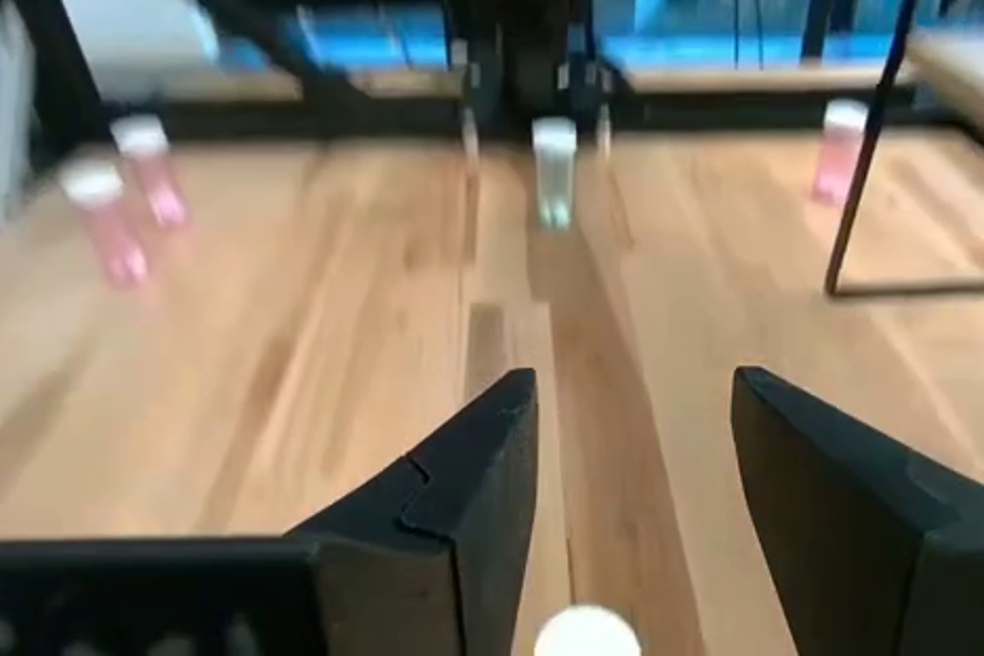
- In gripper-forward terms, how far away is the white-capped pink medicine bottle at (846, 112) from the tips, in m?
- Close to 0.379 metres.
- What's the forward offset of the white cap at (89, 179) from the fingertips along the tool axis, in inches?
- 10.3 inches.
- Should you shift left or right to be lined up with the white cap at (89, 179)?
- Pretty sure it's left.
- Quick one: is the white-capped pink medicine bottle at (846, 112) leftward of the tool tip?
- No
